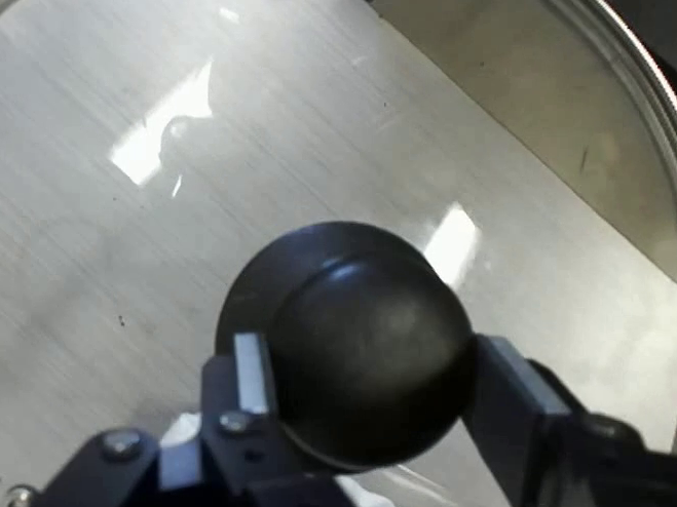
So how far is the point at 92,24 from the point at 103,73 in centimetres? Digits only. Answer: 2.3
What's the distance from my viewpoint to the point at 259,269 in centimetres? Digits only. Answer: 17.6
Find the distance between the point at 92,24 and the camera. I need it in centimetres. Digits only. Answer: 34.3
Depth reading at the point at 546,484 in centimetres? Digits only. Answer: 13.5
